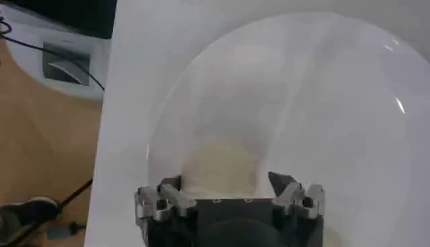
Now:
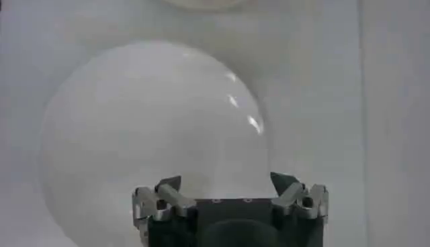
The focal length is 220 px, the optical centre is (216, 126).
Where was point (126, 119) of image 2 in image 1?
[258, 122]
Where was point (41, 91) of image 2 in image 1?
[158, 69]
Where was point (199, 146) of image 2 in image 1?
[349, 176]
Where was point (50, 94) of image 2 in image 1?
[168, 75]
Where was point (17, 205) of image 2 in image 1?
[122, 202]
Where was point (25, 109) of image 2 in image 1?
[139, 90]
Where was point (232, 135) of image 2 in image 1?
[404, 171]
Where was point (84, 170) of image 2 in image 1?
[197, 180]
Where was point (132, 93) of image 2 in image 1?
[272, 87]
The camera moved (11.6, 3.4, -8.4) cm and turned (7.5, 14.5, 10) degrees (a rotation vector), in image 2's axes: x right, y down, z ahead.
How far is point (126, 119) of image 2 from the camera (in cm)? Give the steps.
Match in image 1: (258, 122)
Lens distortion: small
Corrected for the turn = (258, 122) rotated by (-7.5, -14.5, -10) degrees = (203, 148)
Disparity in x = 203 − 126 = 77 px
Pixels from centre = 203 − 216 = -13 px
Depth = (focal length × move right − pixels from centre × move ahead) / disparity = (220 × 11.6 − (-13) × (-8.4)) / 77 = (2552 − 109.2) / 77 = 2442.8 / 77 = 31.7 cm
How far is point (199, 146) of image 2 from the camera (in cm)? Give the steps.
Match in image 1: (349, 176)
Lens distortion: small
Corrected for the turn = (349, 176) rotated by (-7.5, -14.5, -10) degrees = (293, 182)
Disparity in x = 293 − 199 = 94 px
Pixels from centre = 293 − 216 = 77 px
Depth = (focal length × move right − pixels from centre × move ahead) / disparity = (220 × 11.6 − 77 × (-8.4)) / 94 = (2552 − (-646.8)) / 94 = 3198.8 / 94 = 34.0 cm
